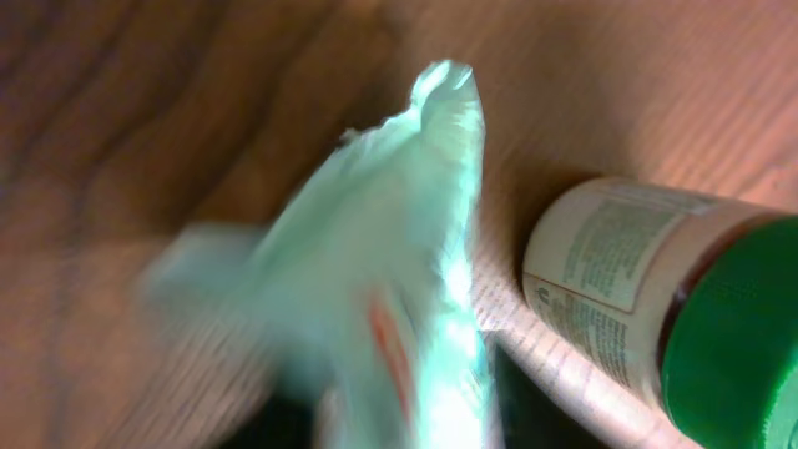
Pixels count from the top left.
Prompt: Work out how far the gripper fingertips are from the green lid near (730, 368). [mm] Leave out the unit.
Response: 77

